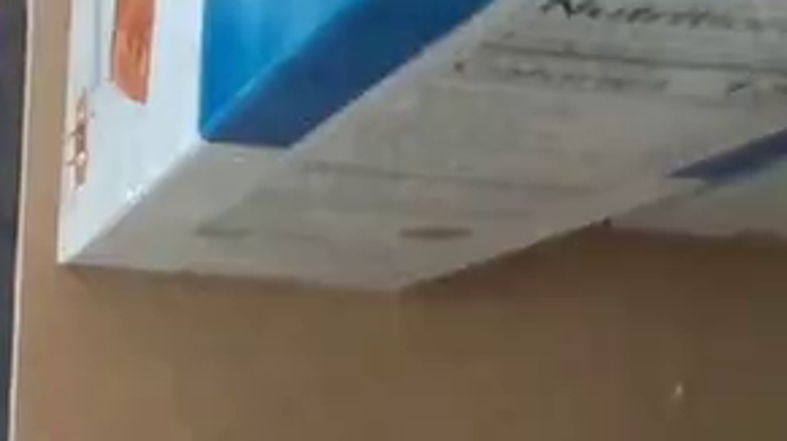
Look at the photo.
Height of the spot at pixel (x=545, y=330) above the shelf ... 0.00 metres.
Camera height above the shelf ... 0.33 metres.
